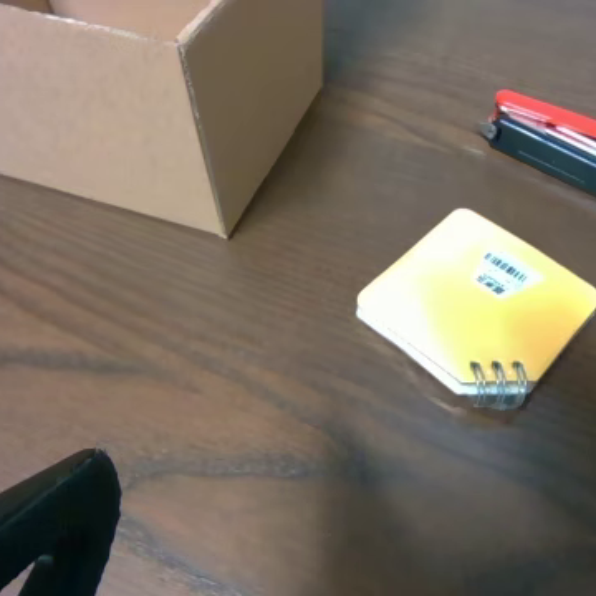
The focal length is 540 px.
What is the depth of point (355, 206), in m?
0.277
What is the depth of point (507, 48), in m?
0.370
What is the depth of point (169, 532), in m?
0.185
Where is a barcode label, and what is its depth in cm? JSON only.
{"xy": [504, 275], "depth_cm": 23.8}
